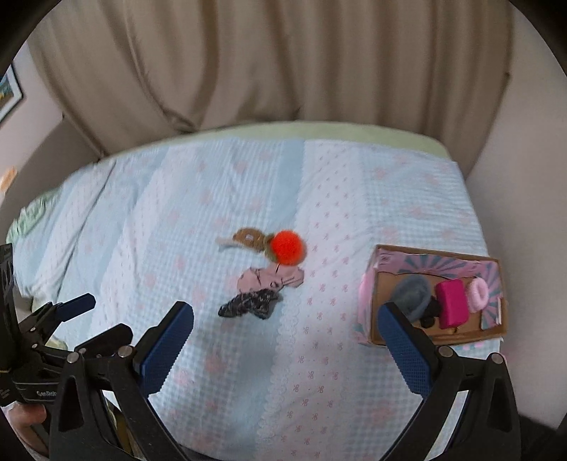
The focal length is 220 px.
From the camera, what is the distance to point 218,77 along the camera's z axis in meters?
0.604

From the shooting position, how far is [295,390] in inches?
13.15

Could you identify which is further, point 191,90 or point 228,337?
point 191,90

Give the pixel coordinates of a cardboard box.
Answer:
(369, 301)

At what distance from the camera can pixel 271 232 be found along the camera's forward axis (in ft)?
1.668

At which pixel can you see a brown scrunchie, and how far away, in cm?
(248, 237), 48.2 cm

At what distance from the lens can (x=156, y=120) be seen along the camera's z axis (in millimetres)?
746

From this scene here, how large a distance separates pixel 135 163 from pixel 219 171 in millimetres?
506

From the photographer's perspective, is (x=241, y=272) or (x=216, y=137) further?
(x=216, y=137)

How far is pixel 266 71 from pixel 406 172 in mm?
575

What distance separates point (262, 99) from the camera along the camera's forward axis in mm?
698

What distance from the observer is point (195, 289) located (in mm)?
462

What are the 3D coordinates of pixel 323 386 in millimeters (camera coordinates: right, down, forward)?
(71, 268, 331)

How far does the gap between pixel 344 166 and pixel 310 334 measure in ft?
1.495

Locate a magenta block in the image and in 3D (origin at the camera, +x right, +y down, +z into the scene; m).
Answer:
[452,303], at (0.334, 0.124, 0.323)

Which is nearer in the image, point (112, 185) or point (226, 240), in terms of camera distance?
point (226, 240)

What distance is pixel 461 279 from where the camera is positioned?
1.176 ft

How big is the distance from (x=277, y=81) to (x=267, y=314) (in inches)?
29.48

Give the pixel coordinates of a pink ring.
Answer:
(478, 294)

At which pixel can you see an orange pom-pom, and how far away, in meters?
[288,247], 0.450 meters

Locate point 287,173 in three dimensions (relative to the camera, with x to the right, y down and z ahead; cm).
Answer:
(1.0, -18.8, 59.3)

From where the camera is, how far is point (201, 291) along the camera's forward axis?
0.458 metres

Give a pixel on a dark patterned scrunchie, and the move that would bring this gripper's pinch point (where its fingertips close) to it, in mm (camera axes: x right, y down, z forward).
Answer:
(250, 303), offset (-67, 85, 277)
